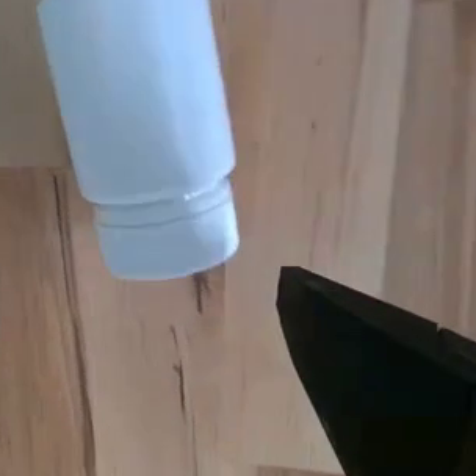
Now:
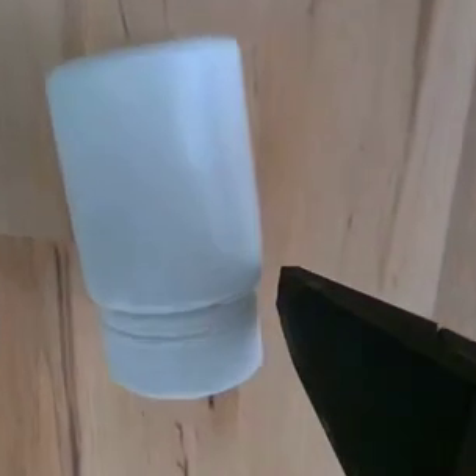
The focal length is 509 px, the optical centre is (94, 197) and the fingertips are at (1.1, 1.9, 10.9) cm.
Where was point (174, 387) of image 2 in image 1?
[164, 268]
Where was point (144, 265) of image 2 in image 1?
[130, 160]
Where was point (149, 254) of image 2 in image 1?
[134, 150]
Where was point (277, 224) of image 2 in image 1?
[247, 133]
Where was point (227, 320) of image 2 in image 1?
[205, 203]
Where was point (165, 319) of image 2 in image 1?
[151, 207]
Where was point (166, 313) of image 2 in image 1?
[152, 202]
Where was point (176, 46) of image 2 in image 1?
out of view
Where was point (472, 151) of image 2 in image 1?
[415, 56]
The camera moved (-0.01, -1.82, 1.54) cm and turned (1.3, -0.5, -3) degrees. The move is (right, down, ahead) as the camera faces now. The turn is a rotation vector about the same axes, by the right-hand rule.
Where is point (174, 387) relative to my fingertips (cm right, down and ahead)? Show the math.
Match in image 1: (164, 268)
Lens distortion: small
Corrected for the turn = (164, 268) rotated by (-1.3, 0.5, 3) degrees = (165, 284)
Parallax in y = 284 − 387 = -103 px
Pixels from centre = 284 − 197 = 87 px
Depth = (focal length × move down − pixels from centre × move ahead) ÷ parallax = (509 × (-1.82) − 87 × 1.54) ÷ (-103) = (-926.38 − 133.98) ÷ (-103) = -1060.36 ÷ (-103) = 10.3 cm
Right of the camera = (x − centre x) × depth ÷ focal length = (174 − 94) × 10.3 ÷ 509 = 1.6 cm
Down from the camera = (y − centre y) × depth ÷ focal length = (387 − 197) × 10.3 ÷ 509 = 3.8 cm
From the fingertips = (right, down, depth) − fingertips = (1.6, 3.8, 10.3) − (1.1, 1.9, 10.9) = (0.5, 1.9, -0.6) cm
Would closing now pinch that exact spot? maybe
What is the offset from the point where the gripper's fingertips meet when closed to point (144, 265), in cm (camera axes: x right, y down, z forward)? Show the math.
Match in image 1: (130, 160)
Lens distortion: small
Corrected for the turn = (130, 160) rotated by (-1.3, 0.5, 3) degrees = (136, 174)
Parallax in y = 174 − 265 = -91 px
Pixels from centre = 174 − 197 = -23 px
Depth = (focal length × move down − pixels from centre × move ahead) ÷ parallax = (509 × (-1.82) − (-23) × 1.54) ÷ (-91) = (-926.38 − (-35.42)) ÷ (-91) = -890.96 ÷ (-91) = 9.8 cm
Right of the camera = (x − centre x) × depth ÷ focal length = (144 − 94) × 9.8 ÷ 509 = 1.0 cm
Down from the camera = (y − centre y) × depth ÷ focal length = (265 − 197) × 9.8 ÷ 509 = 1.3 cm
From the fingertips = (right, down, depth) − fingertips = (1.0, 1.3, 9.8) − (1.1, 1.9, 10.9) = (-0.1, -0.6, -1.1) cm
Would closing now pinch that exact spot? yes
